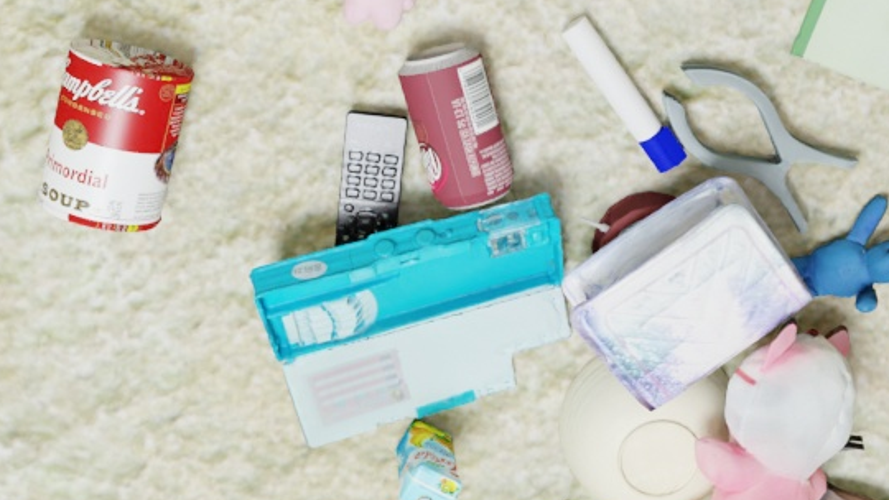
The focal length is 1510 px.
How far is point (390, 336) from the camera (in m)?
1.132
